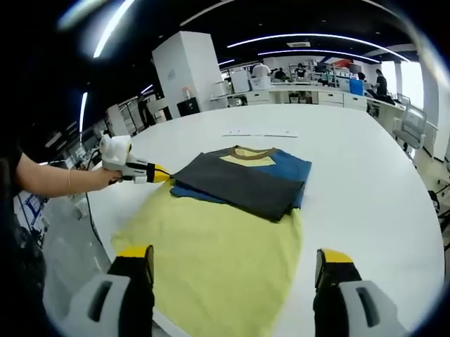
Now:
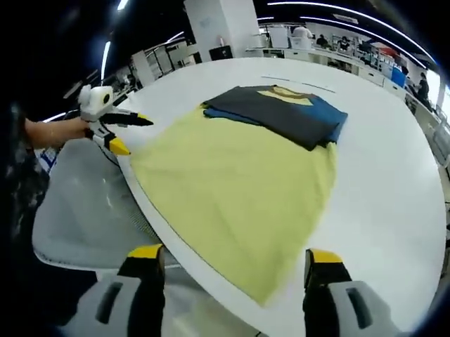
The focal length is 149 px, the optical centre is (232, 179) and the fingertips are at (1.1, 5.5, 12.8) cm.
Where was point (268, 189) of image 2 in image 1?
[237, 273]
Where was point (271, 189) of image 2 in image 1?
[240, 272]
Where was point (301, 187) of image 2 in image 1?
[268, 265]
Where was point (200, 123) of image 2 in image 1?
[168, 204]
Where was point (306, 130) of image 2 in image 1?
[271, 200]
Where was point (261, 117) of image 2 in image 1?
[224, 193]
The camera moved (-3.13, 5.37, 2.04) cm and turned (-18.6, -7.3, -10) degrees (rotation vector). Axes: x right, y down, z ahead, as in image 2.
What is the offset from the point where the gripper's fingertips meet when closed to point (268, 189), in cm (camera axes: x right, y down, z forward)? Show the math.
In image 1: (237, 273)
Lens distortion: too large to triangulate
Depth ≈ 17.8 cm
Right of the camera ≈ 4.5 cm
Down from the camera ≈ 1.2 cm
Offset = (right, down, depth) − fingertips = (4.5, 1.2, 17.8) − (1.1, 5.5, 12.8) = (3.4, -4.3, 5.0) cm
Is that point where the fingertips would close? no
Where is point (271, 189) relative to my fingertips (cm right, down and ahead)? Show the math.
In image 1: (240, 272)
Lens distortion: too large to triangulate
Depth ≈ 17.8 cm
Right of the camera = (x − centre x) × depth ÷ focal length = (271 − 232) × 17.8 ÷ 149 = 4.7 cm
Down from the camera = (y − centre y) × depth ÷ focal length = (189 − 179) × 17.8 ÷ 149 = 1.2 cm
Offset = (right, down, depth) − fingertips = (4.7, 1.2, 17.8) − (1.1, 5.5, 12.8) = (3.6, -4.3, 5.0) cm
Is that point where the fingertips would close? no
